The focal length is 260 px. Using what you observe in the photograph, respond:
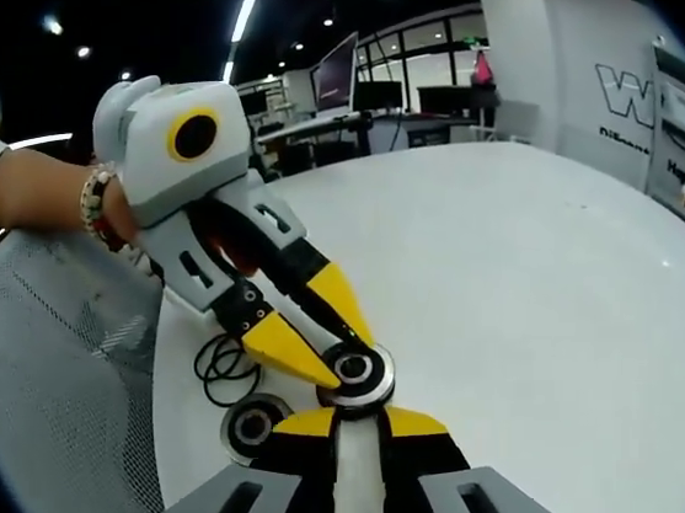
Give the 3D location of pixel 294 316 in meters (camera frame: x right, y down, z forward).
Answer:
(-0.036, 0.044, 0.185)

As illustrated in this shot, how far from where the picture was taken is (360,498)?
3.07 inches

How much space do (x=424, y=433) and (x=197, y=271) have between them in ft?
0.395

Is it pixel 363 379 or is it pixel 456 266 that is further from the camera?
pixel 456 266

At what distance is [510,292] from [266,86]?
5789mm

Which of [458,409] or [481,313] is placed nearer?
[458,409]

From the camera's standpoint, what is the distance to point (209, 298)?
0.107 metres

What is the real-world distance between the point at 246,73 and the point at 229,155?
5584mm

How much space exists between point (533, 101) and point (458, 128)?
29.44 inches

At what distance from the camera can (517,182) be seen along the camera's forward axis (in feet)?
1.264

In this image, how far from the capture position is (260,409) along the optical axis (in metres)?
0.106

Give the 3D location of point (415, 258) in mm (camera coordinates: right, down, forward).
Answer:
(64, 2, 225)

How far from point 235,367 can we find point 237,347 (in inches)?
0.68

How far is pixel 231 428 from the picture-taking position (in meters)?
0.098

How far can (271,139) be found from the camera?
1.870 ft

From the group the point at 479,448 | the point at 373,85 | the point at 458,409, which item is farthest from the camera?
the point at 373,85

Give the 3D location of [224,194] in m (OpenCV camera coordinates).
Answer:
(-0.067, -0.036, 0.135)

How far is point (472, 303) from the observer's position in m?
0.170

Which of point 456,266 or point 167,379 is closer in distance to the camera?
point 167,379

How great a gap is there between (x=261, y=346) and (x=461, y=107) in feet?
10.129

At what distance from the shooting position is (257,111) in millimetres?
3125

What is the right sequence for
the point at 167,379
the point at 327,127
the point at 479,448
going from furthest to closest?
the point at 327,127, the point at 167,379, the point at 479,448

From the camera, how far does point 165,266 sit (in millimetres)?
105
